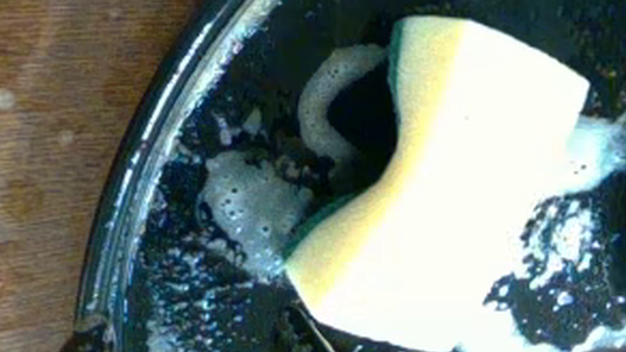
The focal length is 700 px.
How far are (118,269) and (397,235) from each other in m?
0.080

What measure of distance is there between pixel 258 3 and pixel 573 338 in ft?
0.607

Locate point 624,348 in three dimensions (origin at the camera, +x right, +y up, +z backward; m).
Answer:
(0.121, -0.067, -0.306)

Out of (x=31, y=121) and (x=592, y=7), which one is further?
(x=592, y=7)

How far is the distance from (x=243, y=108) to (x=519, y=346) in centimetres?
14.8

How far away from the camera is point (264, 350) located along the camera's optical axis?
9.48 inches

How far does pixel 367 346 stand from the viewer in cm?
25.7

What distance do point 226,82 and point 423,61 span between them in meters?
0.056

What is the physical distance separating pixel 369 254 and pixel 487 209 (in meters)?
0.037

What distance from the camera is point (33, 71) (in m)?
0.186

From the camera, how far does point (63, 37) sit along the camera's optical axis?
18.6cm

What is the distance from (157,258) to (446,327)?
0.090 meters

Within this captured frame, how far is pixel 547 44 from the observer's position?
0.802 ft

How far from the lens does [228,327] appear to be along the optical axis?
23.2 cm

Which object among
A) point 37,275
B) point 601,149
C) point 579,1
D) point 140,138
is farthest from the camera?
point 601,149

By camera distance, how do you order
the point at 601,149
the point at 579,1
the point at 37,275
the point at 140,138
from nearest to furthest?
the point at 140,138 < the point at 37,275 < the point at 579,1 < the point at 601,149

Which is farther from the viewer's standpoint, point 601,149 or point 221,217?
point 601,149

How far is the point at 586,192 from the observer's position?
272 millimetres

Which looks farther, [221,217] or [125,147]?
[221,217]

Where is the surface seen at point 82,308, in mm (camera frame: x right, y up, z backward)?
(-66, -38, -195)

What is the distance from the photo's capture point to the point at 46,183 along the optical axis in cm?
19.8

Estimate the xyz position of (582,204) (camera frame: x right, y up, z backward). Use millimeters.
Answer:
(96, -9, -273)

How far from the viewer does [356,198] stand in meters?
0.210
